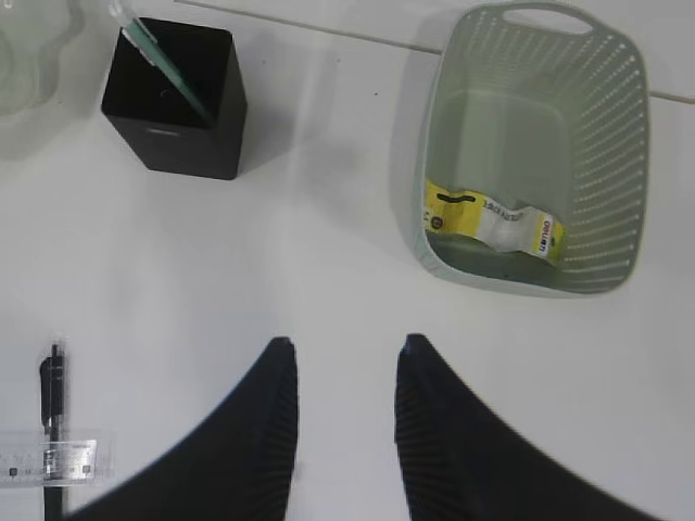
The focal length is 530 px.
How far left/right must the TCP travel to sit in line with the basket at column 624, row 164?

21.2 centimetres to the right

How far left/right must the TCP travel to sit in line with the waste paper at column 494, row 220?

12.9 centimetres to the right

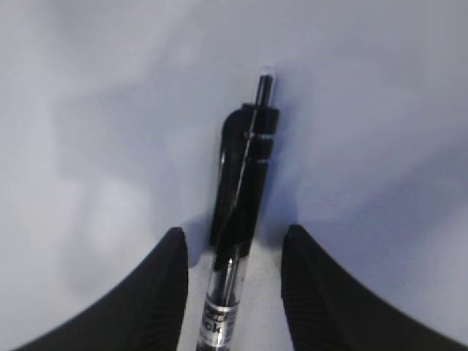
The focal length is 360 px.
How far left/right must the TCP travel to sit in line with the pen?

0.3 centimetres to the right

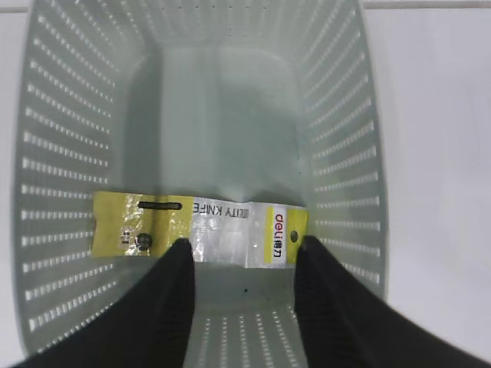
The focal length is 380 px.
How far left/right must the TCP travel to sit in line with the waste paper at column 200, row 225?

2.4 centimetres to the left

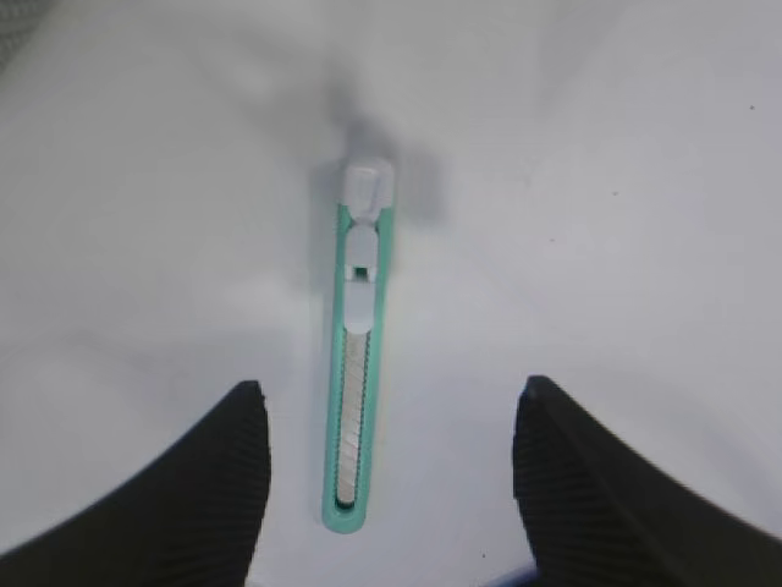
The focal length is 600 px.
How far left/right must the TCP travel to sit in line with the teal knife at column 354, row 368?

0.9 centimetres to the left

